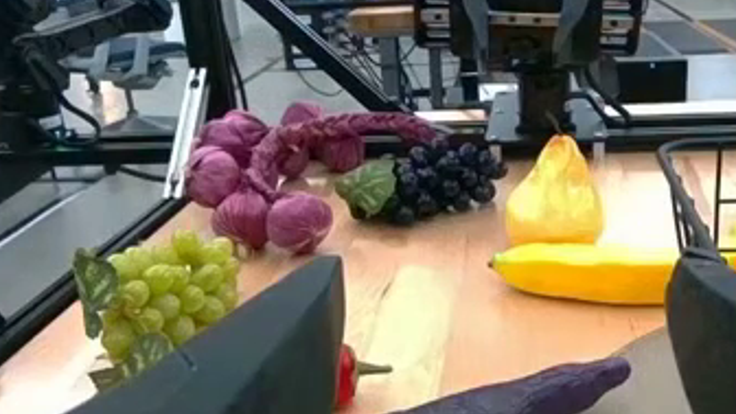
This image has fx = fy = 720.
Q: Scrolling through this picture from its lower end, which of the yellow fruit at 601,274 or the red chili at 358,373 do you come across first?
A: the red chili
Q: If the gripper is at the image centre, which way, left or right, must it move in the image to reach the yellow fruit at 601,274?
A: right
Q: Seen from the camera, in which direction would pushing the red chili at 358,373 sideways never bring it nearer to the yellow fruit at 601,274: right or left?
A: left
